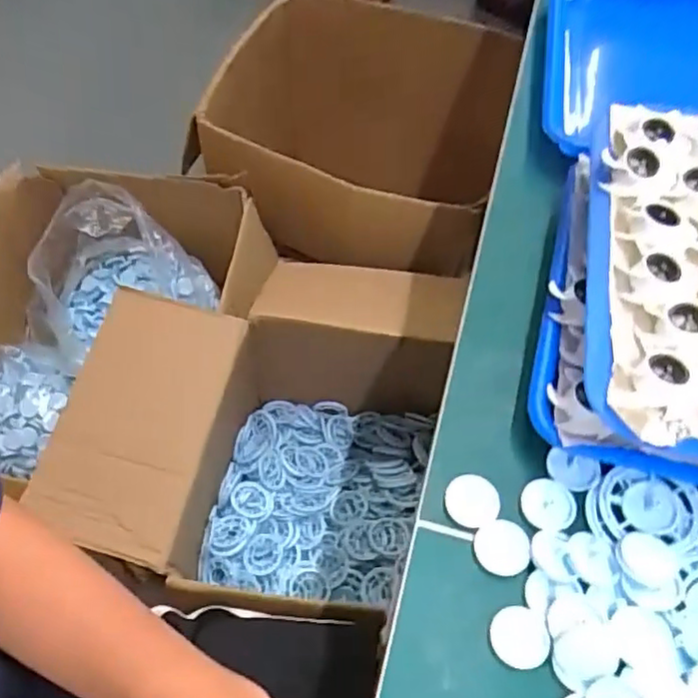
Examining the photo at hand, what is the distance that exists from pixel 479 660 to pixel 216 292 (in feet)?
2.620

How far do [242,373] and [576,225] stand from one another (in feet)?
2.412

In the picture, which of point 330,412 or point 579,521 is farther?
point 330,412

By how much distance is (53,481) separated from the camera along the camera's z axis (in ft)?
2.272

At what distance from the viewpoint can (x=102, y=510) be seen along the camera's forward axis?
2.245 feet

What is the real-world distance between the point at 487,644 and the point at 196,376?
1.725 feet

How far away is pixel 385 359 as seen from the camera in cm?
106.7

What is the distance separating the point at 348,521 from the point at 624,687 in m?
0.595

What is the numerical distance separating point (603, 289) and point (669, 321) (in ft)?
0.135

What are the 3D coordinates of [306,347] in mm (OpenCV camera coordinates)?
(-77, 3, 1074)

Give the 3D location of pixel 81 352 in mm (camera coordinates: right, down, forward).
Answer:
(-431, 10, 994)

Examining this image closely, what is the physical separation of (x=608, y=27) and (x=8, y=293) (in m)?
0.842

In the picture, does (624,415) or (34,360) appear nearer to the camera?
(624,415)

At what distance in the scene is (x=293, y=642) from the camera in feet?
1.935

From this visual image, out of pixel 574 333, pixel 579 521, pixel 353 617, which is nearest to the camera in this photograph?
pixel 579 521

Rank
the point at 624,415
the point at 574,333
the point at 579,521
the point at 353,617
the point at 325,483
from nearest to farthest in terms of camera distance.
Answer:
the point at 624,415, the point at 579,521, the point at 574,333, the point at 353,617, the point at 325,483

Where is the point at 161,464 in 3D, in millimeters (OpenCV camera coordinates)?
(-221, 137, 721)

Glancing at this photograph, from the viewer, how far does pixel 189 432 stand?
0.750 m

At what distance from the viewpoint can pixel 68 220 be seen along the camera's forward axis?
3.020ft

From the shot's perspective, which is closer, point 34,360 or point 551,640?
point 551,640

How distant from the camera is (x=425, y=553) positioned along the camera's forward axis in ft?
1.257

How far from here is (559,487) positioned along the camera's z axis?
1.320ft

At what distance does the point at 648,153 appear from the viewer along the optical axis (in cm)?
43.4
